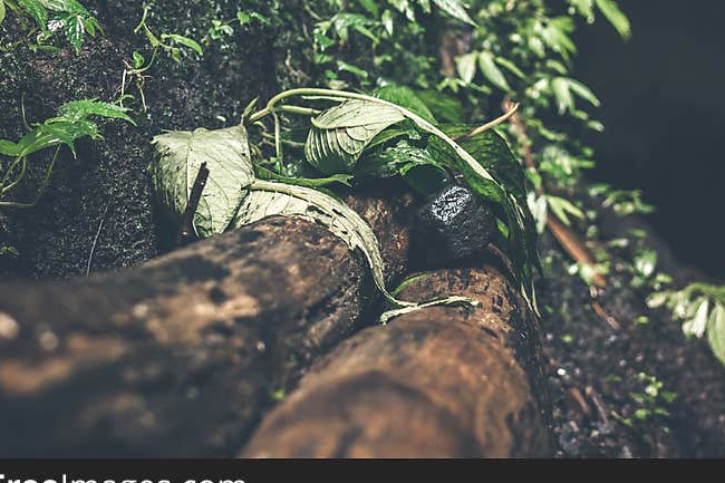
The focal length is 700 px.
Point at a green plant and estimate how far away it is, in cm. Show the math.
Location: (340, 161)
Edge pixels: (156, 157), (521, 177)
Apparent span = √((521 − 156)² + (177 − 157)²) = 366 px
Physical span ≈ 25.4 cm
Distance = focal length × physical span / apparent span = 700 × 25.4 / 366 = 48.6 cm
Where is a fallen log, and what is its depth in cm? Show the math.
Location: (424, 384)
Edge pixels: (241, 453), (538, 346)
Apparent span = √((538 − 241)² + (453 − 346)²) = 316 px
Physical span ≈ 14.9 cm
Distance = focal length × physical span / apparent span = 700 × 14.9 / 316 = 33.0 cm
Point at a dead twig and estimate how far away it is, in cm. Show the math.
Location: (193, 205)
Edge pixels: (182, 243), (204, 163)
Apparent span = √((204 − 182)² + (243 − 163)²) = 83 px
Physical span ≈ 5.2 cm
Distance = focal length × physical span / apparent span = 700 × 5.2 / 83 = 43.9 cm
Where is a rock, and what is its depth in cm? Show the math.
Location: (452, 225)
Edge pixels: (415, 251), (484, 203)
Apparent span = √((484 − 415)² + (251 − 203)²) = 84 px
Physical span ≈ 5.8 cm
Distance = focal length × physical span / apparent span = 700 × 5.8 / 84 = 48.3 cm
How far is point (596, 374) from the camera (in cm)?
67.8
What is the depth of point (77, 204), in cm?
46.9
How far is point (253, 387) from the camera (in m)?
0.321
